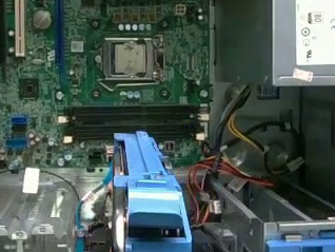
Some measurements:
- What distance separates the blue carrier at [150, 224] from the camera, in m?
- 0.137 m
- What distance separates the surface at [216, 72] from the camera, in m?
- 0.471 m
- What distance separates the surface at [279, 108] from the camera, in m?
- 0.493 m
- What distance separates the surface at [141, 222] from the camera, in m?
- 0.136 m
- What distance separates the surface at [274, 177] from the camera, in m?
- 0.484 m
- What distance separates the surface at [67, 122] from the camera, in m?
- 0.437 m
